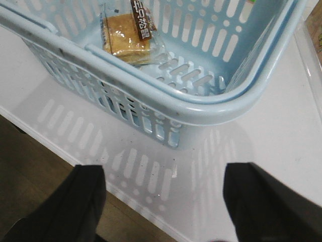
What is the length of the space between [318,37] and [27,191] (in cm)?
118.2

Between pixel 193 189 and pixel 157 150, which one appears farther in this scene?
pixel 157 150

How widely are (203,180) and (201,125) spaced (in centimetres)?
17.3

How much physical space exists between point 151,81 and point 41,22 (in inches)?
4.33

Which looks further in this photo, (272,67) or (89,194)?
(272,67)

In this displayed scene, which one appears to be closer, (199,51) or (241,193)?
(241,193)

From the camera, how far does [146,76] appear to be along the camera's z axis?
0.620ft

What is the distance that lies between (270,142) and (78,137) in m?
0.283

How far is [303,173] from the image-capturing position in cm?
35.1

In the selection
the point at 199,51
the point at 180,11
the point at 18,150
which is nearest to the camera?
the point at 180,11

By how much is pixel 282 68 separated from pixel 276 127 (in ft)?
0.392

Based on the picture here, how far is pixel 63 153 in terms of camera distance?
1.155 ft

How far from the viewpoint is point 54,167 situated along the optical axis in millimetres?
1151

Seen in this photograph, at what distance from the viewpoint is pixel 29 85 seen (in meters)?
0.401

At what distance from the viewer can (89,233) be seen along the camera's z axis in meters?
0.087

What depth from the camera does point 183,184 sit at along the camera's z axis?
1.110 ft

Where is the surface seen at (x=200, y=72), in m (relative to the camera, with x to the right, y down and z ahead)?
(0.070, -0.072, 0.420)

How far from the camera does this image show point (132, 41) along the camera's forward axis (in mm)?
386

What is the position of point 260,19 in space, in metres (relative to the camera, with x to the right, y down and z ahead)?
(0.126, -0.120, 0.313)

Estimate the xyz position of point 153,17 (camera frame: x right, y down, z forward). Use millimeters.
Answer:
(-9, -164, 417)

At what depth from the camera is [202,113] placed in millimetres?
179

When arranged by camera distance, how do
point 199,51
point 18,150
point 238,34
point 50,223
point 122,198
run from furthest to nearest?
point 18,150 → point 199,51 → point 238,34 → point 122,198 → point 50,223
